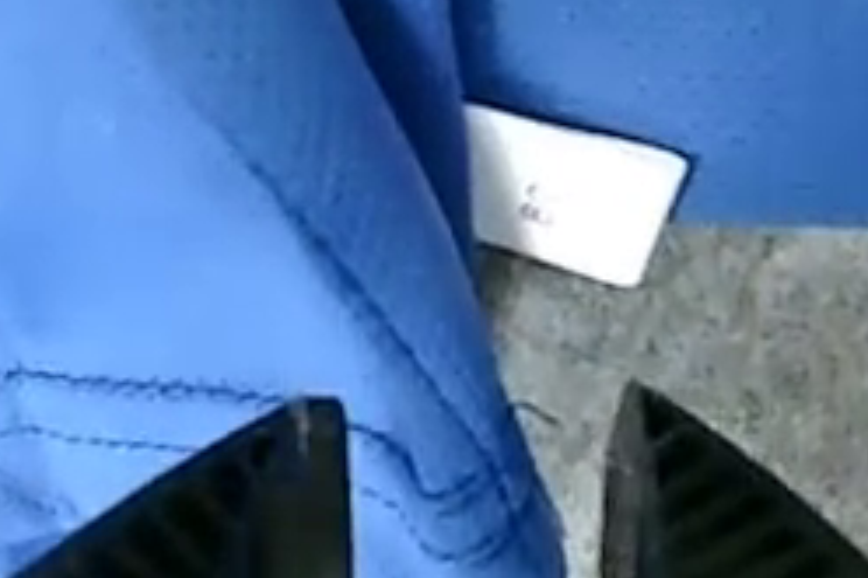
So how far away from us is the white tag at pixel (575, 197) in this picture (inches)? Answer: 5.4 in
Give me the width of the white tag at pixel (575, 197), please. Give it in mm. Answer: 17 mm
